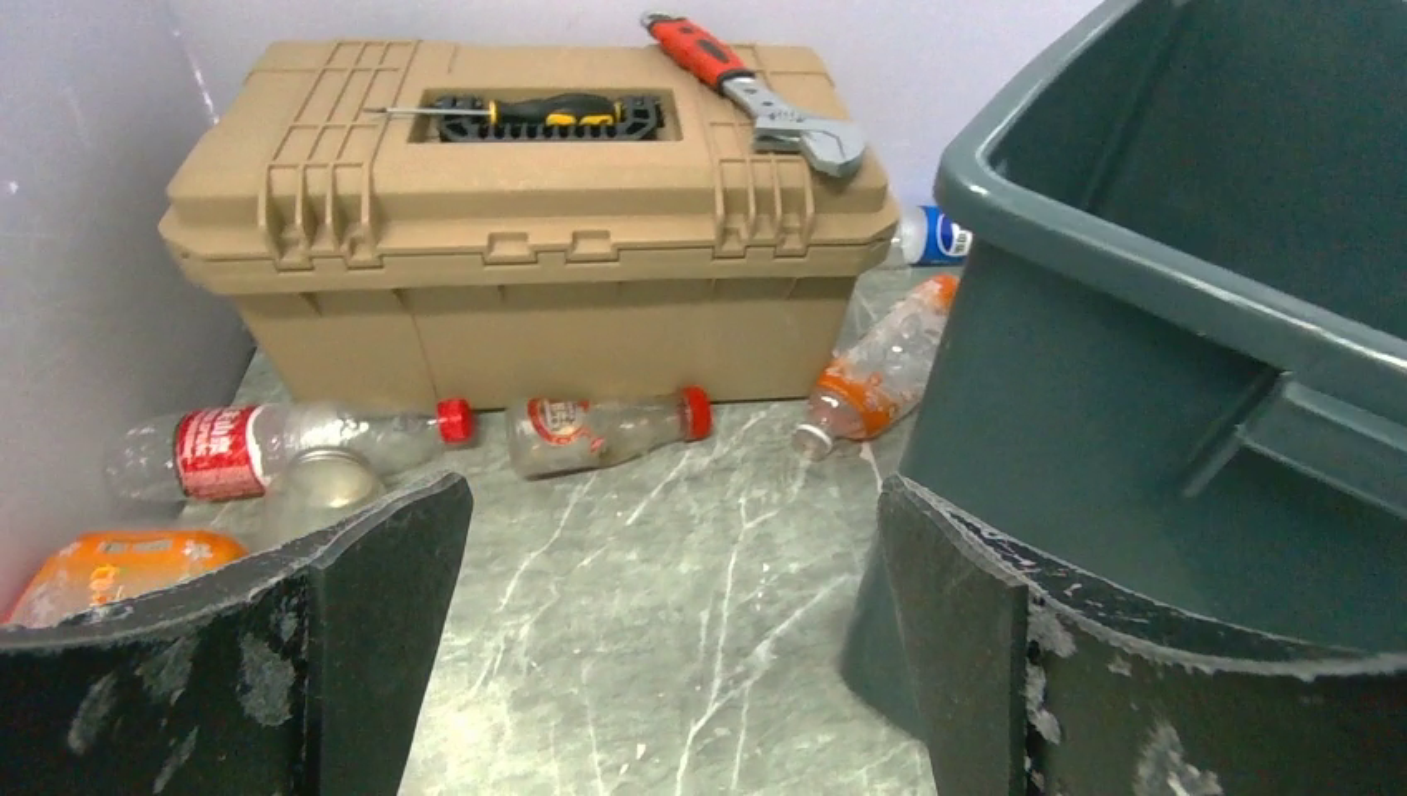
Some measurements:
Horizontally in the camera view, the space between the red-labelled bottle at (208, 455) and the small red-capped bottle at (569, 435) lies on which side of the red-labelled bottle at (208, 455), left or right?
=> right
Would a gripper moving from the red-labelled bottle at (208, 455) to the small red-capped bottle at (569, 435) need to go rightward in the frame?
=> yes
